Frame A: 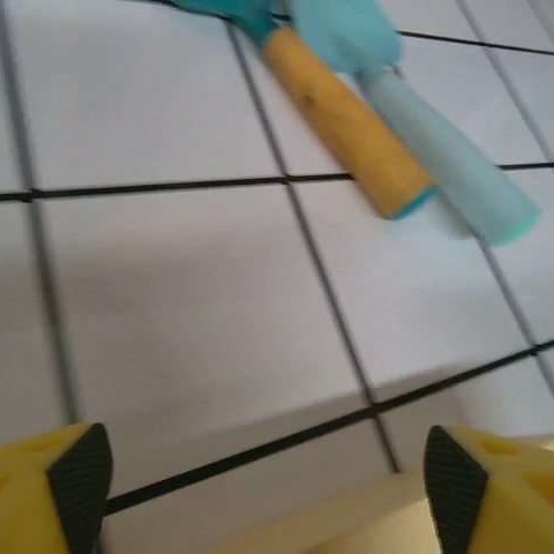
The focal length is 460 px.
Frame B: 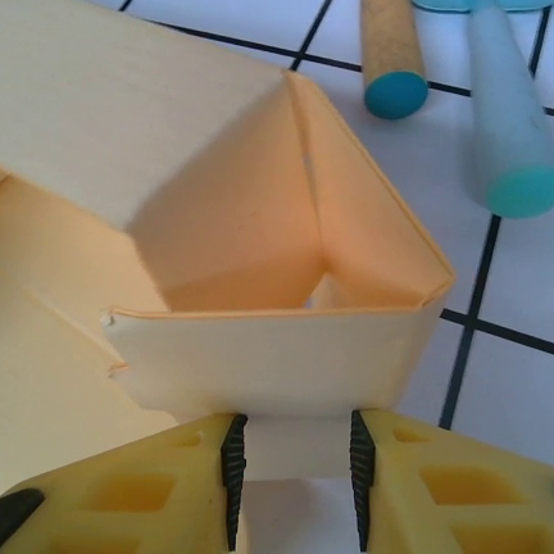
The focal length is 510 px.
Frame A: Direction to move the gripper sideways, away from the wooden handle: left.
